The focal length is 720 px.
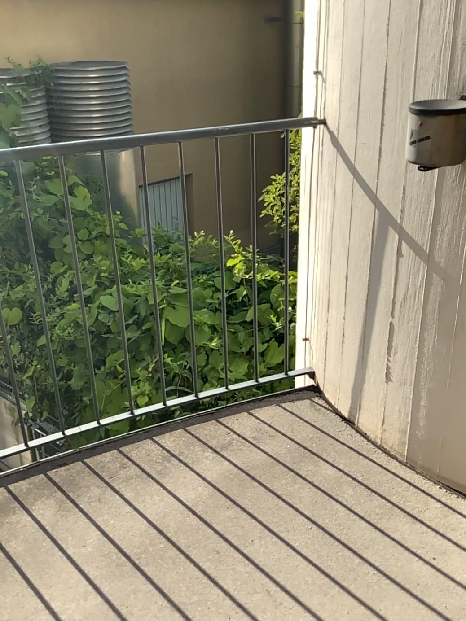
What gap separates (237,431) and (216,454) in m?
0.16

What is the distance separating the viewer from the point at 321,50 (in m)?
2.39

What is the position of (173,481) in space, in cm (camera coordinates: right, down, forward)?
(-19, 56, 229)

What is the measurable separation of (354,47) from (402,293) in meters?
0.75

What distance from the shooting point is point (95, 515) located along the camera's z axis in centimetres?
214

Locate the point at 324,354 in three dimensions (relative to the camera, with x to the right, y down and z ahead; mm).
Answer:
(340, 162, 2652)

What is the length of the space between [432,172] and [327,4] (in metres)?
0.70

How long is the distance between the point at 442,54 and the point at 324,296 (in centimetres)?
95

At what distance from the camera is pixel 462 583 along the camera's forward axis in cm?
188

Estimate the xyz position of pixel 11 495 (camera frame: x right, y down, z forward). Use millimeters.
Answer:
(-698, 582, 2228)

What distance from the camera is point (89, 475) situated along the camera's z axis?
2339 millimetres

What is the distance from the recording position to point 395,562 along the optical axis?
1.95 metres

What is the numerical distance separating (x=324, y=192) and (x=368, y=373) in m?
0.65

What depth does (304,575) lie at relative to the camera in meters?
1.91

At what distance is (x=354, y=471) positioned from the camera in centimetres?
231

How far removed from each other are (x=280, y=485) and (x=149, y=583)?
0.56 meters

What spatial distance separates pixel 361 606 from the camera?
1805 mm

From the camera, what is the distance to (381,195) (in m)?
2.21
